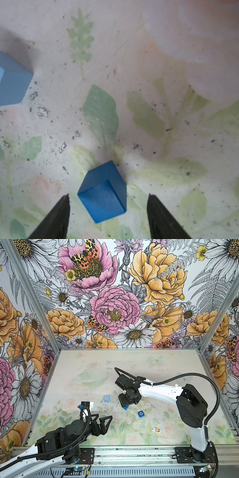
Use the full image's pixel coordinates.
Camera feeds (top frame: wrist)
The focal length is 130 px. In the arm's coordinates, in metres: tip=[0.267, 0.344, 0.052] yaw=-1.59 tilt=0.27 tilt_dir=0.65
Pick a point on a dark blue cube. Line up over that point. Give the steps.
Dark blue cube: at (103, 192)
Spot straight below the gripper: (109, 193)
Gap right in the image ~ -0.005 m
Gap up in the image ~ 0.001 m
Image right, in the arm's axes = (cos(yaw), sin(yaw)) = (cos(-1.59), sin(-1.59)) = (-0.019, -1.000)
Image up, in the arm's axes = (-sin(yaw), cos(yaw)) = (1.000, -0.019)
Move = gap right * image right + gap up * image up = -0.005 * (-0.019, -1.000) + 0.001 * (1.000, -0.019) = (0.001, 0.005) m
Target = tip + move = (0.267, 0.344) + (0.001, 0.005) = (0.268, 0.349) m
Distance to move = sqrt(0.001**2 + 0.005**2) = 0.005 m
Lined up before the move (within 0.02 m)? 0.005 < 0.02, so yes
